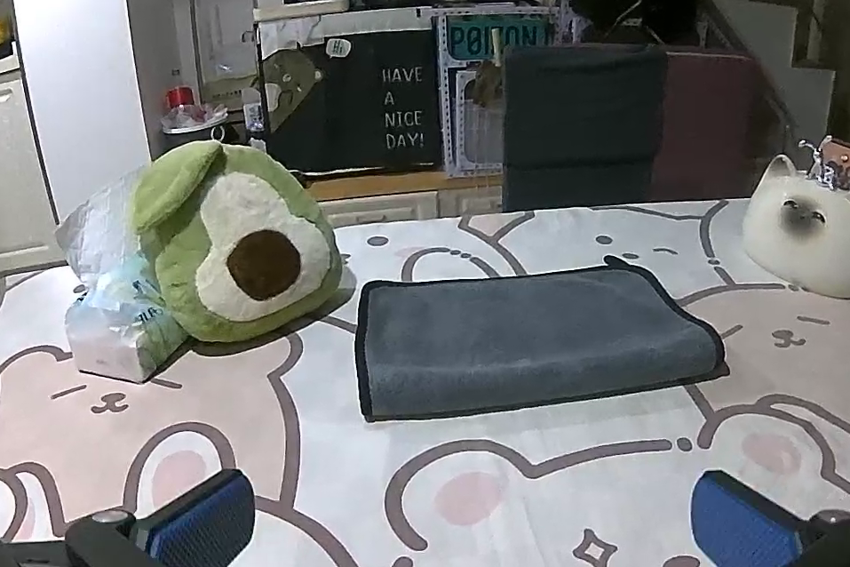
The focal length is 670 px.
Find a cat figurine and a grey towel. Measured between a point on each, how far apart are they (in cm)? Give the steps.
Cat figurine: pixel (814, 236), depth ≈ 62.3 cm
Grey towel: pixel (528, 342), depth ≈ 56.1 cm
Offset in the image plane ≈ 32.6 cm
Depth offset = 62.3 − 56.1 = 6.2 cm
Distance = √(offset in the image plane² + depth offset²) = √(32.6² + 6.2²) = 33.2 cm
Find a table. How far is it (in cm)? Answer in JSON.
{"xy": [31, 438], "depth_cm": 46.7}
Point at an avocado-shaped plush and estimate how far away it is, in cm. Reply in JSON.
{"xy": [239, 247], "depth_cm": 55.4}
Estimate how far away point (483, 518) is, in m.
0.415
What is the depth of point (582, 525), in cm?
40.8
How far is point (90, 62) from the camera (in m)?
1.811
